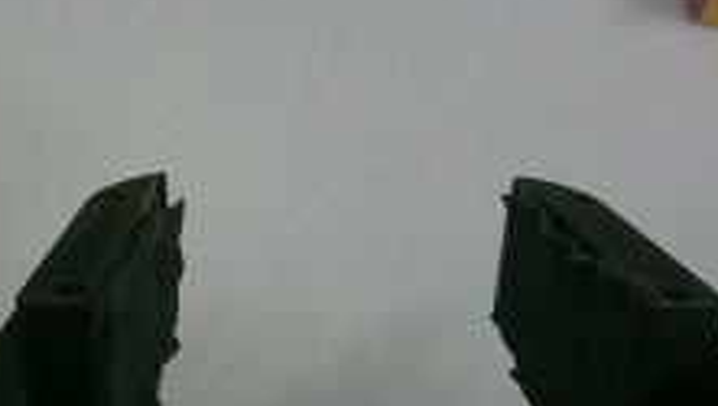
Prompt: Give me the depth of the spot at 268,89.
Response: Roughly 24.9 cm.

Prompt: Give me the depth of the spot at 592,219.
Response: Roughly 9.4 cm.

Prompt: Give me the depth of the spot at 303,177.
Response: Roughly 22.1 cm.

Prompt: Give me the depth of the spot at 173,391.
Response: Roughly 16.8 cm.

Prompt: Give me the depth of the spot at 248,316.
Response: Roughly 18.5 cm.

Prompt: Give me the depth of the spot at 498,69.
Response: Roughly 26.9 cm.

